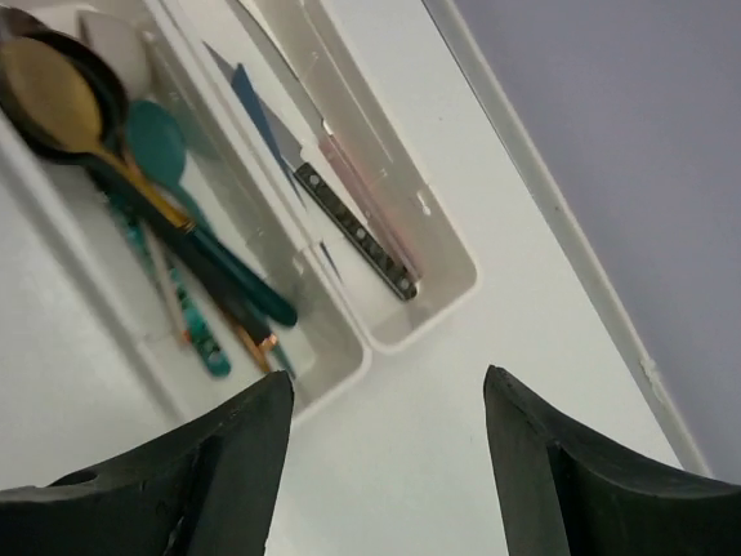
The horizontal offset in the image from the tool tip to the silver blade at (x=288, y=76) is 7 centimetres to the left.
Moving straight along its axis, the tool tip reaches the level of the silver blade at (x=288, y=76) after 27 centimetres.
